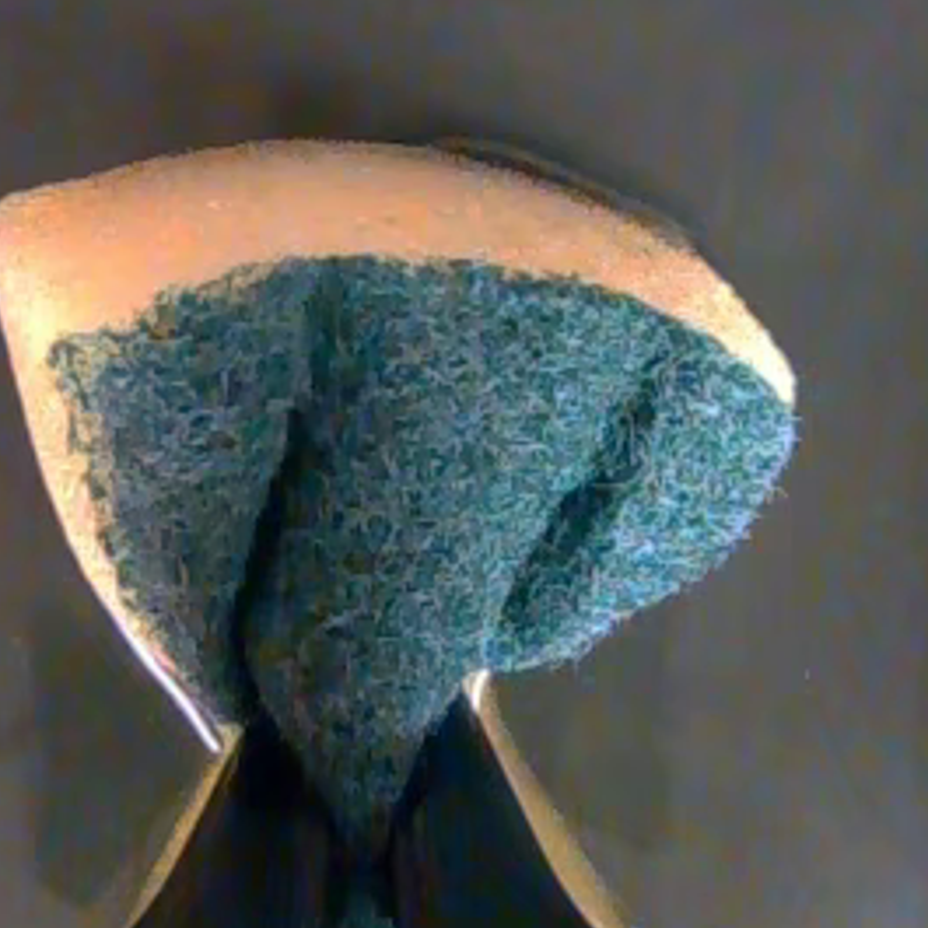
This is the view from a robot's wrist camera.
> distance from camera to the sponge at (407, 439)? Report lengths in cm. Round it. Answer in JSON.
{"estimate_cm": 8}
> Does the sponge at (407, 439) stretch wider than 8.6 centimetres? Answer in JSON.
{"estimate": false}
